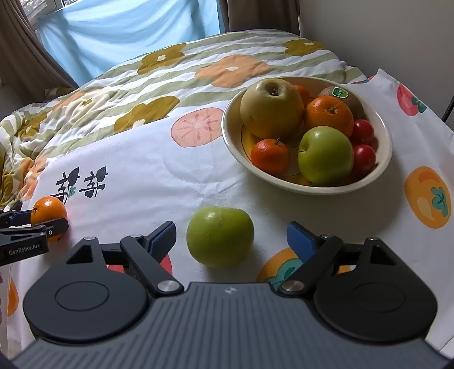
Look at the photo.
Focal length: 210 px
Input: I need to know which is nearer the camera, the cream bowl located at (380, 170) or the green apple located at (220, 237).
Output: the green apple
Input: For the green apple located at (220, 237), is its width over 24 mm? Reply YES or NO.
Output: YES
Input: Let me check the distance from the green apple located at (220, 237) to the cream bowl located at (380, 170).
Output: 16.0 cm
